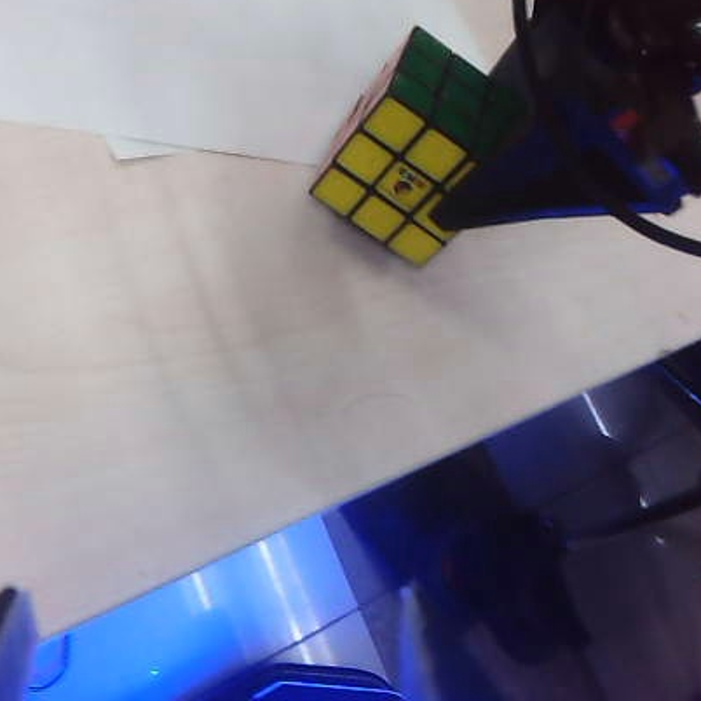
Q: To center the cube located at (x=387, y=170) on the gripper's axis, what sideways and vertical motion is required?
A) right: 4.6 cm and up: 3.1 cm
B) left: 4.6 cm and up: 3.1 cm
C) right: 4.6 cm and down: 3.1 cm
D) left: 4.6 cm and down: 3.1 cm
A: C
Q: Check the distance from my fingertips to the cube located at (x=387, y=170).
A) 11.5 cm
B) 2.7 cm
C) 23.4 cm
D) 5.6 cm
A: C
